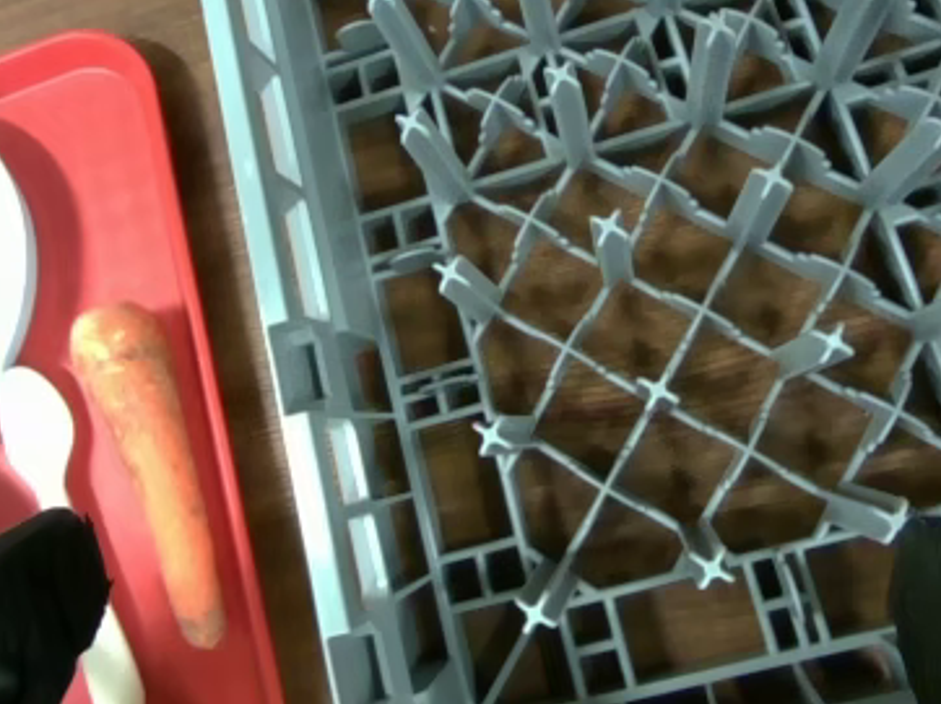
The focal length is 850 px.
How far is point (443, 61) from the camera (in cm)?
36.7
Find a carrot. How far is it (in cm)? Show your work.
Position in the image: (120, 349)
Endpoints: (100, 307), (223, 604)
Size in the image = √((223 − 100)² + (604 − 307)²) = 321 px
Real size ≈ 13.2 cm
Depth = focal length × real size ÷ size in the image = 850 × 13.2 ÷ 321 = 35.0 cm
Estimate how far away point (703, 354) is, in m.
0.332
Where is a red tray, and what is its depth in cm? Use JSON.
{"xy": [58, 102], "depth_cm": 41.6}
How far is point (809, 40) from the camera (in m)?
0.342
